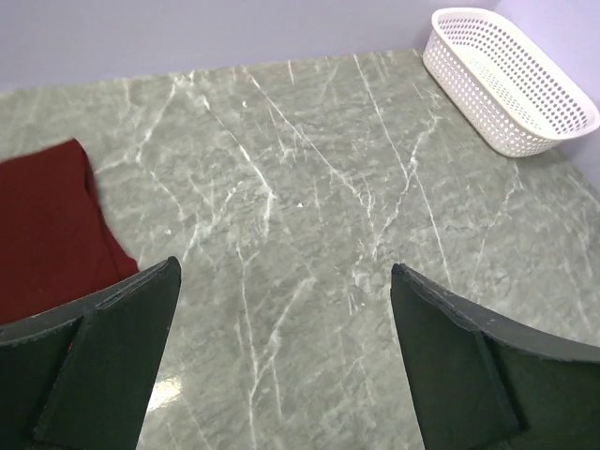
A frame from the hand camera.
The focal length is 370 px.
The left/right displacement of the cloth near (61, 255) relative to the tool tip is 9.8 in to the left.
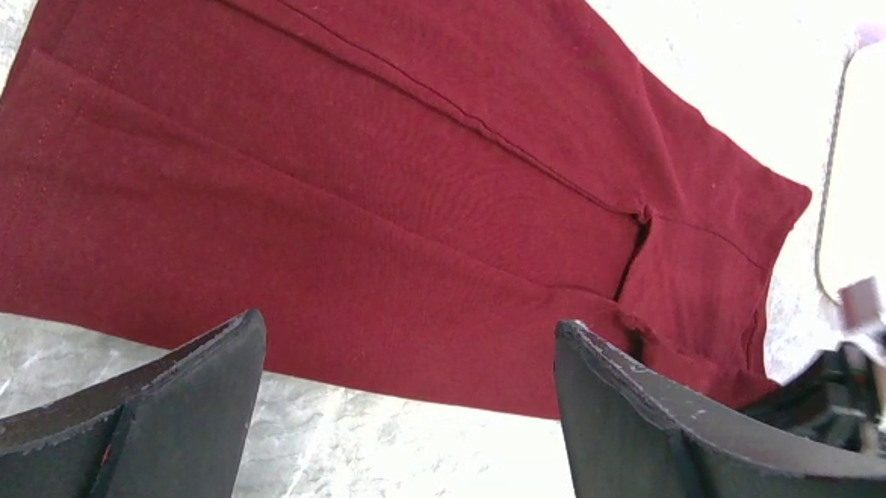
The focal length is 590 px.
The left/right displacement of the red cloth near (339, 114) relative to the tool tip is 1.5 in to the left.
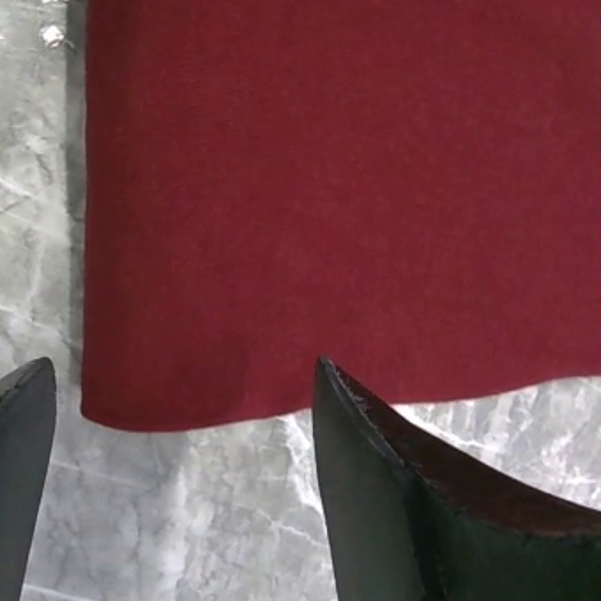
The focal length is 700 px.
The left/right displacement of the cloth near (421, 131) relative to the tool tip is 2.6 in to the right.
